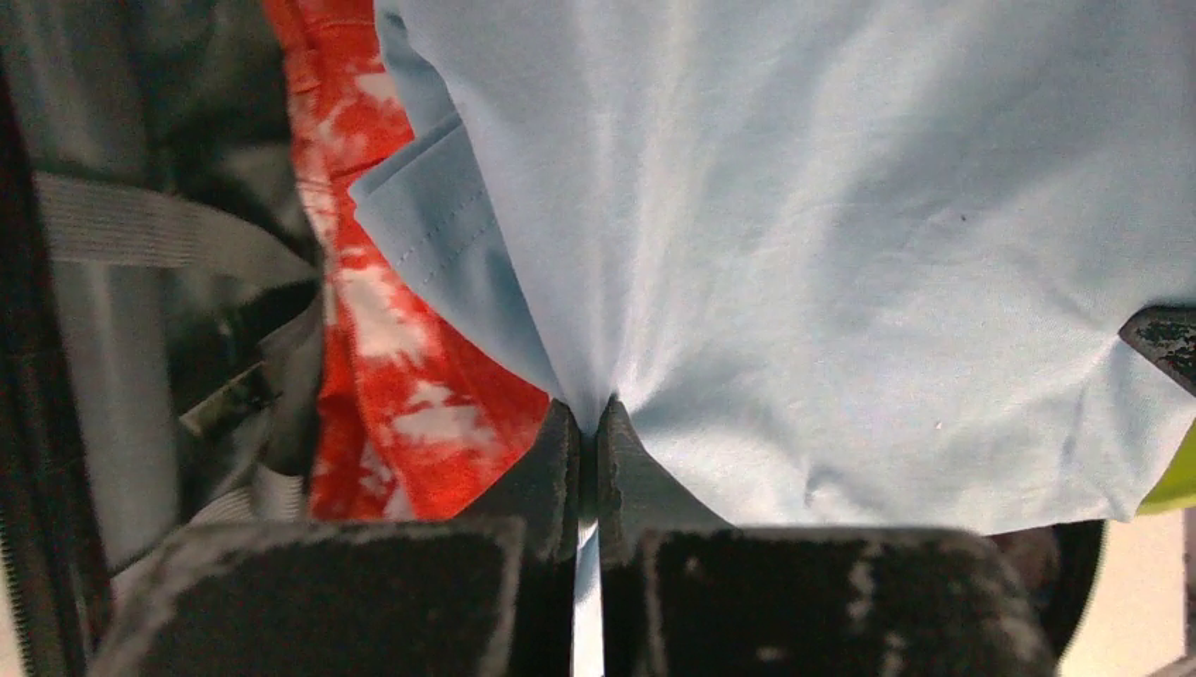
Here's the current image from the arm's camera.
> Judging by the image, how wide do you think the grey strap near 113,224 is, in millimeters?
~22 mm
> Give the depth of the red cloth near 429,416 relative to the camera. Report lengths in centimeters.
~23.1 cm
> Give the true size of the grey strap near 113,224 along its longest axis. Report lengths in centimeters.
~8.2 cm
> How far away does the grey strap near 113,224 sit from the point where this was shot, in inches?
~6.7 in
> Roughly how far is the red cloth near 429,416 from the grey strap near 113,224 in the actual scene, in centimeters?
~11.4 cm
